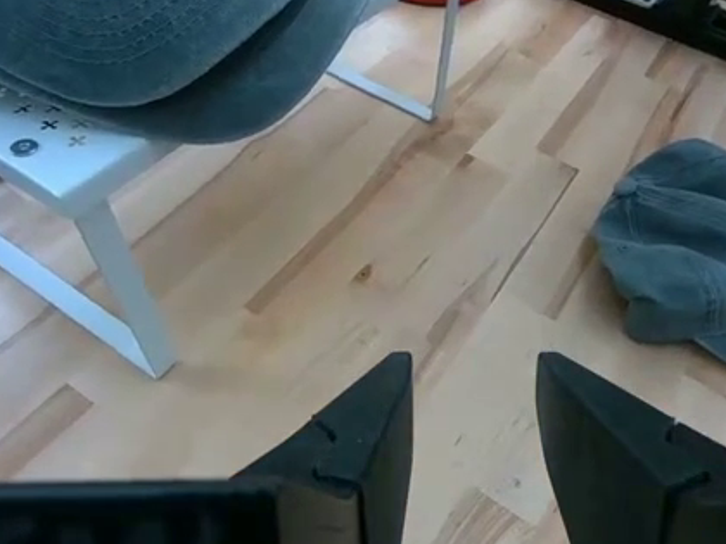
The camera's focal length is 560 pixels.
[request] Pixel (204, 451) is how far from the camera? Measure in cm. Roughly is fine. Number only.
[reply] 34
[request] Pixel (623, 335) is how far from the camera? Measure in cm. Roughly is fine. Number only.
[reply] 41
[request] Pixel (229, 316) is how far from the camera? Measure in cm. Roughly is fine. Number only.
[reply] 40
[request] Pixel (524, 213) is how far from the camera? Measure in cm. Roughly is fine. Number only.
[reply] 48
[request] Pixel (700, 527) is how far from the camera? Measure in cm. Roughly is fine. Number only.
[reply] 5
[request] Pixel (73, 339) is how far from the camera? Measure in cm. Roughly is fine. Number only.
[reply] 38
